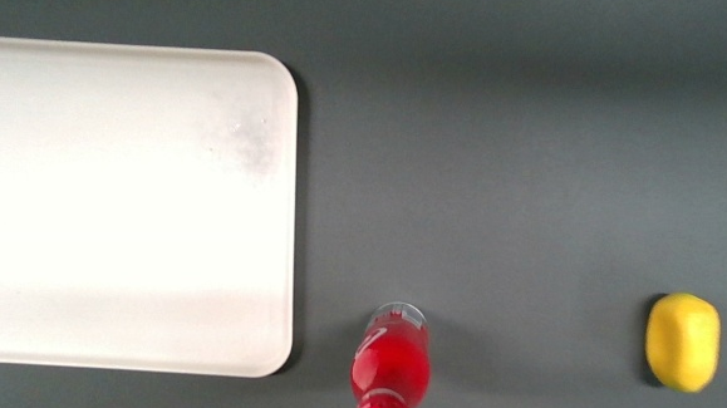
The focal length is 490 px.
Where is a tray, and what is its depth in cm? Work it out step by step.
Position in the image: (126, 198)
Opposite edges: (142, 369), (149, 47)
Size in pixels = sqrt((149 - 142)**2 + (369 - 47)**2) = 322 px
Real size ~ 27.2 cm
Distance = focal length * real size / size in pixels = 490 * 27.2 / 322 = 41.4 cm
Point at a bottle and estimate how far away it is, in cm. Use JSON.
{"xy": [392, 374], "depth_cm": 27.8}
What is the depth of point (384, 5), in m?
0.381
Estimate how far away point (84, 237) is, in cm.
40.8
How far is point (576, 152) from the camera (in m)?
0.397
